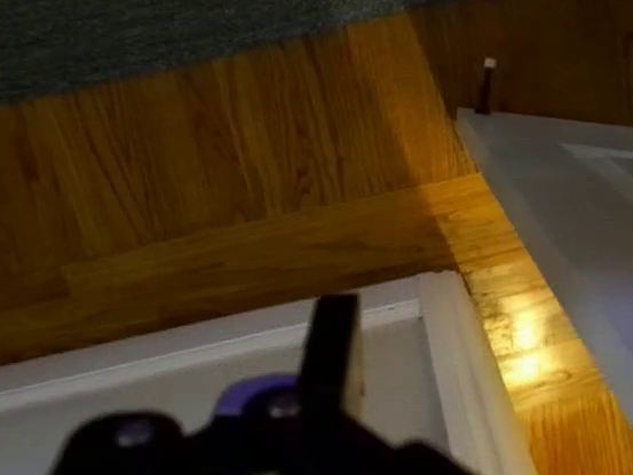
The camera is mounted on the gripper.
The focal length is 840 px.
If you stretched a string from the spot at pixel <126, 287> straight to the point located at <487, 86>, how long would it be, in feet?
2.1 feet
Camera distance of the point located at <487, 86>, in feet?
4.1 feet
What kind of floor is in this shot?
It's a shiny brown wood floor with visible grain.
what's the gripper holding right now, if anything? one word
Nothing
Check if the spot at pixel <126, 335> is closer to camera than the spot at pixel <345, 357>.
no
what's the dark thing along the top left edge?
a dark grey rug or carpet
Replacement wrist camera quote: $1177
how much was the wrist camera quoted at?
$1177
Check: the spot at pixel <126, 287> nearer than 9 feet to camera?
yes
